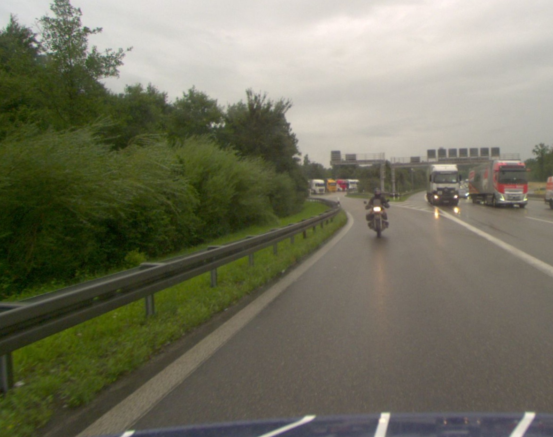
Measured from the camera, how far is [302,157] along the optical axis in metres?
45.2

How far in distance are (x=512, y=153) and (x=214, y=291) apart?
243 ft

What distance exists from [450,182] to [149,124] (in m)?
28.5

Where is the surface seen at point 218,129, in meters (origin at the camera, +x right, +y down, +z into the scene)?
(-3.92, -6.90, 35.03)

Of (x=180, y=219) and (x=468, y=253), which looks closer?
(x=468, y=253)

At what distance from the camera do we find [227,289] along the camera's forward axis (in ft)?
27.7

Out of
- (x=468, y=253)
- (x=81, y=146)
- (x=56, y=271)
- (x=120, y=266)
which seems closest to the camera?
(x=468, y=253)

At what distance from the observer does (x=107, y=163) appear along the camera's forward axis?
39.9 ft

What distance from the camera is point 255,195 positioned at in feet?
81.2

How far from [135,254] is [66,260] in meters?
3.33

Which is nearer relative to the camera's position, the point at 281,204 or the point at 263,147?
the point at 281,204

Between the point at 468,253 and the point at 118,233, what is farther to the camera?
the point at 118,233

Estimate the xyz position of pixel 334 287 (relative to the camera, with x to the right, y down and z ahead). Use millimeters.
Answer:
(1127, 1258, 7763)

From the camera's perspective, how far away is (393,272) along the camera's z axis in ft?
28.1

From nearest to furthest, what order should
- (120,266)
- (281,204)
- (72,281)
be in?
(72,281) < (120,266) < (281,204)

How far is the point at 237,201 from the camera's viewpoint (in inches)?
868

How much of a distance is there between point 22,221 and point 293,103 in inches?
1177

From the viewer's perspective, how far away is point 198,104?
113ft

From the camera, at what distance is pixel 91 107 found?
60.2 ft

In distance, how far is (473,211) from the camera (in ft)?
86.8

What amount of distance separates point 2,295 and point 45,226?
166 centimetres

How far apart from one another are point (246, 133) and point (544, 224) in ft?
89.1

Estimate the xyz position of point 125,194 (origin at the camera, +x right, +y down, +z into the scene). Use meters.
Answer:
(-3.16, -0.58, 10.88)
